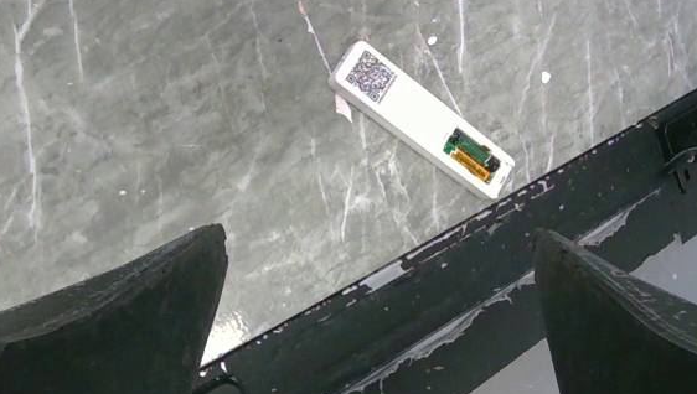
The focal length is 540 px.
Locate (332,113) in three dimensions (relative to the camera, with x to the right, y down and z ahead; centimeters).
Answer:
(-1.0, -5.8, 36.8)

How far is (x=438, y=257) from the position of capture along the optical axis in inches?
15.56

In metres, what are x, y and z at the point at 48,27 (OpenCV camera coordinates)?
(-0.169, -0.096, 0.315)

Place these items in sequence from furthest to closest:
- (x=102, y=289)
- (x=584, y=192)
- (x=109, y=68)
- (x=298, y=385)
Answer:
(x=584, y=192), (x=298, y=385), (x=109, y=68), (x=102, y=289)

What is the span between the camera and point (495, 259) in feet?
1.345

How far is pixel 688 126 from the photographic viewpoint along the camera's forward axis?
0.464 meters

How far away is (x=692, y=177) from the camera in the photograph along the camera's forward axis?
0.471 m

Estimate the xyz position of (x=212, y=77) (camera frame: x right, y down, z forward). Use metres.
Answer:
(-0.084, -0.075, 0.343)

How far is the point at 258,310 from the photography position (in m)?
0.356

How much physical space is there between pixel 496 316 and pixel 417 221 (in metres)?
0.099

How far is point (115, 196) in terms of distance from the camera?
32.8cm

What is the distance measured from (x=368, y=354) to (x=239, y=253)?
0.376 feet

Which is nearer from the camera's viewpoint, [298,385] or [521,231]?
[298,385]

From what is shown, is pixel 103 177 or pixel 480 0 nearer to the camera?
pixel 103 177

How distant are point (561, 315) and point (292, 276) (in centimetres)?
25.7

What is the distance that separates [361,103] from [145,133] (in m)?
0.135

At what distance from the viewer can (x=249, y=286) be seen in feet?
1.160

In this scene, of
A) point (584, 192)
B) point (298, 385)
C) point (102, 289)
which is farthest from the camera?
point (584, 192)

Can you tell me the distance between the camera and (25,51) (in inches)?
12.28

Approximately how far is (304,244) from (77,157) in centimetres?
14.4

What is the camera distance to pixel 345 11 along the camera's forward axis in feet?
1.211

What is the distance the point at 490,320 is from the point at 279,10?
271 mm
